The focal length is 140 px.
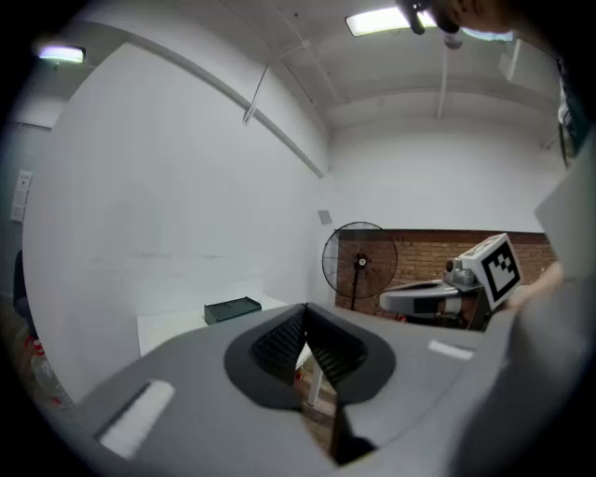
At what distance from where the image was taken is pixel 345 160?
181.9 cm

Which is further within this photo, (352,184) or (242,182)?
(352,184)

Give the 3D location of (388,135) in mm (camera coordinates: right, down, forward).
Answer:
(1243, -1428, 1503)

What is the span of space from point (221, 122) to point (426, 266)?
7.691 feet

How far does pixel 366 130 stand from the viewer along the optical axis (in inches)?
66.06

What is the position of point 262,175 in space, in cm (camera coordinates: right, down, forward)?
(-28.1, -47.0, 98.7)

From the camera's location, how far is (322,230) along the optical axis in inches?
74.45

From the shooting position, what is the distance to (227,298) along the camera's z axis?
770 millimetres

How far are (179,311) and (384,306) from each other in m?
0.85

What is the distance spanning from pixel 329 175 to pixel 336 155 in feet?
1.30

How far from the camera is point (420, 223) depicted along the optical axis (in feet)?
4.21

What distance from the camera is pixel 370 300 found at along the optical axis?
163.5 centimetres

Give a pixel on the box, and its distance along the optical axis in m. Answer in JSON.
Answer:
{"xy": [233, 308], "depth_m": 0.584}

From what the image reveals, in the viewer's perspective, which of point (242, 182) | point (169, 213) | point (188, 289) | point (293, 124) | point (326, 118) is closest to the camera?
point (169, 213)

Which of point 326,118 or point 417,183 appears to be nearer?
point 417,183

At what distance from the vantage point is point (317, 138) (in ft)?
5.30

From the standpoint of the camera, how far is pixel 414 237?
1420 mm

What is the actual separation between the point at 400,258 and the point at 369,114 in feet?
6.78
